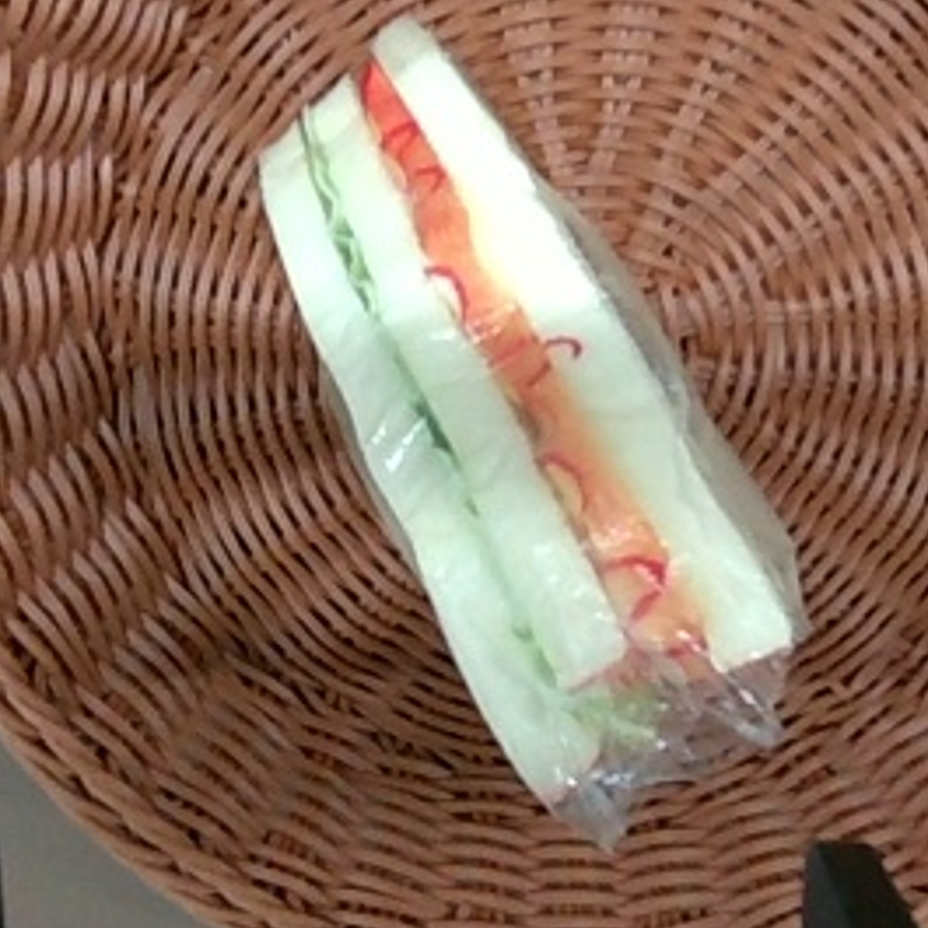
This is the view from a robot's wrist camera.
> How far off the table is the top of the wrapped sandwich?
5.1 inches
